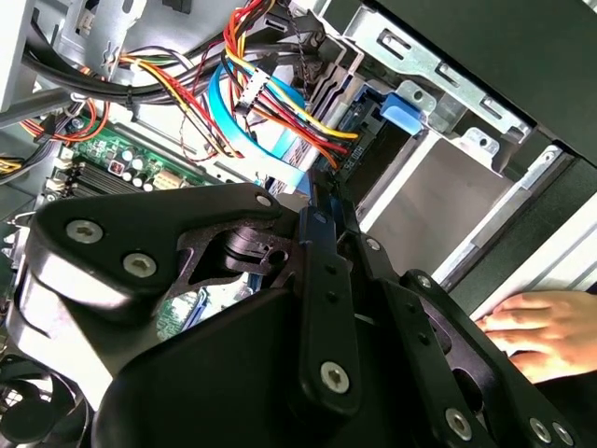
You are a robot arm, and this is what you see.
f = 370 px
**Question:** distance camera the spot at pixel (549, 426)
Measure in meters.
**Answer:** approximately 0.081 m

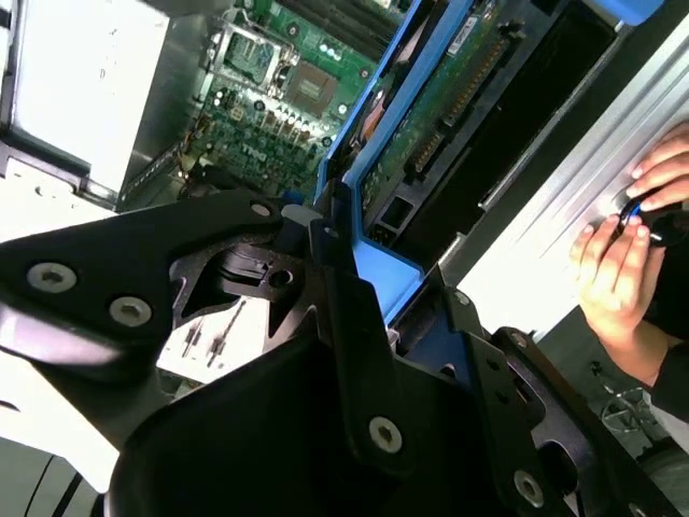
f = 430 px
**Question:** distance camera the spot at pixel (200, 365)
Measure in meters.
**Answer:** approximately 0.628 m

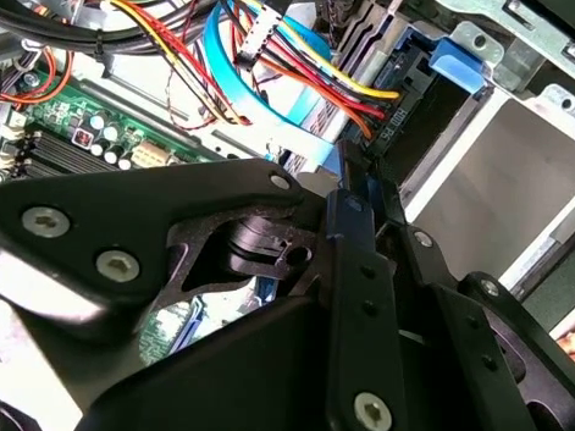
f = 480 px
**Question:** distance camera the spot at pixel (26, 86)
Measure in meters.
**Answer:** approximately 0.294 m

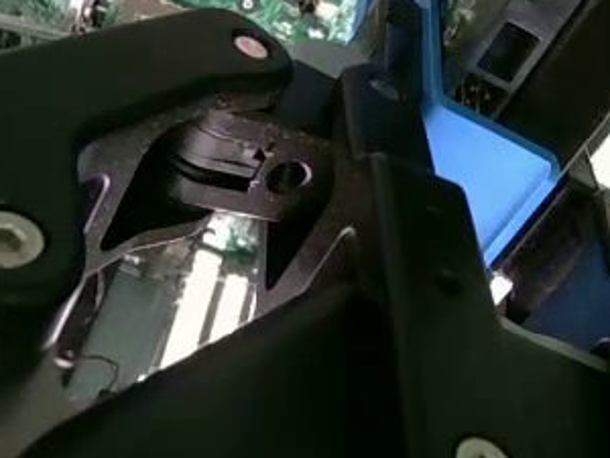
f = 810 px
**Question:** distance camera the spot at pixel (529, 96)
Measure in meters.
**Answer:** approximately 0.131 m

